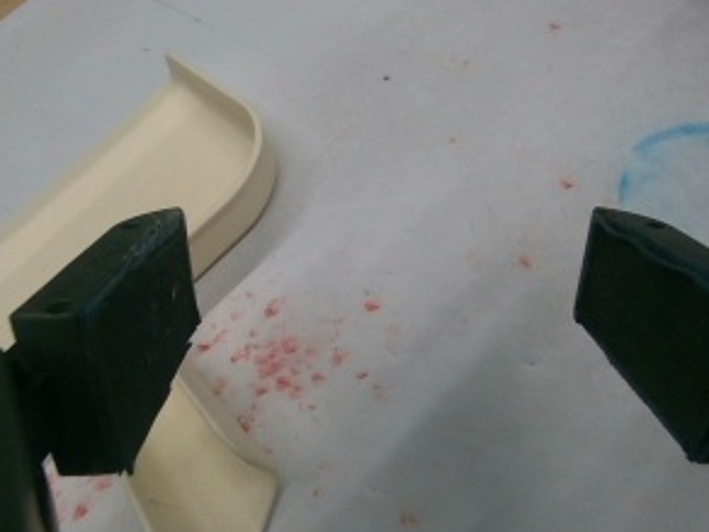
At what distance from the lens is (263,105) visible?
21.9 cm

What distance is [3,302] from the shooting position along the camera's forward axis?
203 mm

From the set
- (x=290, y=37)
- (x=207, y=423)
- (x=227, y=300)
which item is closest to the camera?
(x=207, y=423)

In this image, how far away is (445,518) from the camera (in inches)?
4.85

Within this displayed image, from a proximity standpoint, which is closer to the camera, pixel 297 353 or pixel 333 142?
pixel 297 353

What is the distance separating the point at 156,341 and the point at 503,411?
0.087 meters

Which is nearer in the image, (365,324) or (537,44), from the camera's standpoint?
(365,324)

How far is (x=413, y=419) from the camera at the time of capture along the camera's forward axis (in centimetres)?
13.7

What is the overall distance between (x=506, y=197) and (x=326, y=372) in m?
0.076

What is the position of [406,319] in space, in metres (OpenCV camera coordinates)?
(0.015, 0.015, 0.152)

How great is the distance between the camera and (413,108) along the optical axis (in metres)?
0.193

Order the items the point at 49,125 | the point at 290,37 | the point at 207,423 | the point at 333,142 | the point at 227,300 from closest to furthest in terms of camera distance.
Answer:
the point at 207,423 → the point at 227,300 → the point at 333,142 → the point at 290,37 → the point at 49,125

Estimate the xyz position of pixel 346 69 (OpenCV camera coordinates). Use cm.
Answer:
(-0.3, -8.0, 21.5)

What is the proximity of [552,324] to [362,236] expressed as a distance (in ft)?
0.210

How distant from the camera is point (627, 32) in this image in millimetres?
181

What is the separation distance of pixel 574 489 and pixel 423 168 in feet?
0.347

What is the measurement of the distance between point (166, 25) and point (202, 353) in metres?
0.193

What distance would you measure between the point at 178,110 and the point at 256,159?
0.077 m

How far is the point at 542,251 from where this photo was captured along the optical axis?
15.0 centimetres

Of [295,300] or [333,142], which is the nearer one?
[295,300]

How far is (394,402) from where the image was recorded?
0.141 metres

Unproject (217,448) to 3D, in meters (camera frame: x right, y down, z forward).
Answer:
(-0.038, 0.051, 0.147)

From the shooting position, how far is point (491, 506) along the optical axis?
0.122m
